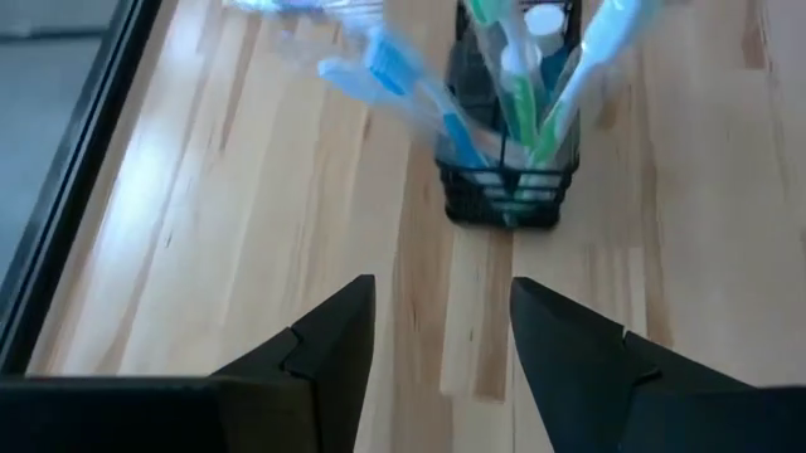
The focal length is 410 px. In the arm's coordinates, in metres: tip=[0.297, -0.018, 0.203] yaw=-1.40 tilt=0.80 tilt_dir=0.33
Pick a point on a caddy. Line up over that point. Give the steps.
Caddy: pixel (510, 156)
Spot straight below the gripper: (467, 374)
Error right in the image ≈ 0.034 m
Error up in the image ≈ 0.105 m
Image right, in the arm's axes = (cos(yaw), sin(yaw)) = (cos(-1.40), sin(-1.40)) = (0.170, -0.985)
Image up, in the arm's axes = (-sin(yaw), cos(yaw)) = (0.985, 0.170)
Move = error right × image right + error up × image up = 0.034 × (0.170, -0.985) + 0.105 × (0.985, 0.170) = (0.109, -0.016) m
Target = tip + move = (0.297, -0.018) + (0.109, -0.016) = (0.406, -0.034) m
Distance to move = √(0.109² + (-0.016)²) = 0.110 m
Lined up to begin with (within 0.02 m)? 0.110 ≥ 0.02, so no
